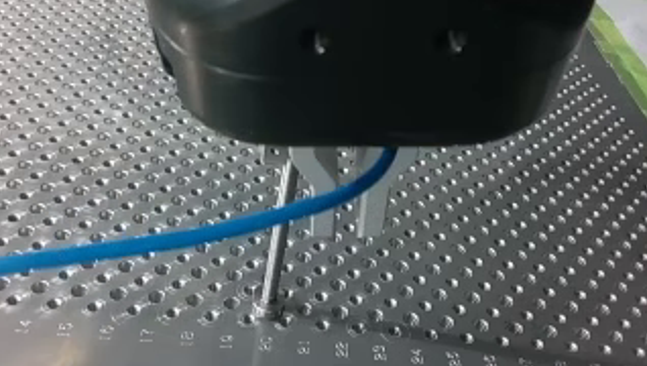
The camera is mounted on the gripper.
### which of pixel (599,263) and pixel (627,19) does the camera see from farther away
pixel (627,19)

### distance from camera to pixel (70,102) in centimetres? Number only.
45.4

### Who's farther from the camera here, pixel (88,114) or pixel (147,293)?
pixel (88,114)

